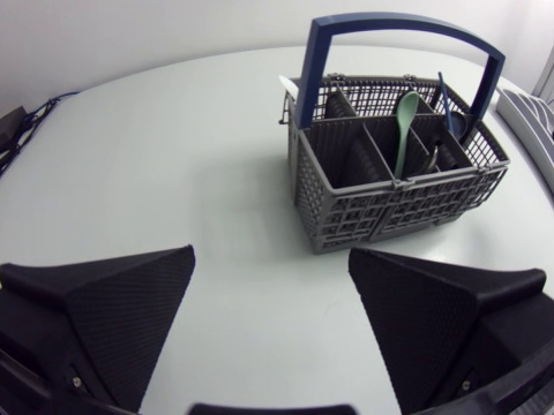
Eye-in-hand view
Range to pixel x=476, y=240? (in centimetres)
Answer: 27.2 centimetres
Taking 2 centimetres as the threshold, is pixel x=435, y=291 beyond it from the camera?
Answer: Yes
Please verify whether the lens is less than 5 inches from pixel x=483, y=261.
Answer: No
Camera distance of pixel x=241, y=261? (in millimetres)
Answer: 269 millimetres
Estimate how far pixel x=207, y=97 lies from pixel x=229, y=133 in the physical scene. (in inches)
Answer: 4.6 inches
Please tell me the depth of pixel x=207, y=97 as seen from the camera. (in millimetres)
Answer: 429 millimetres
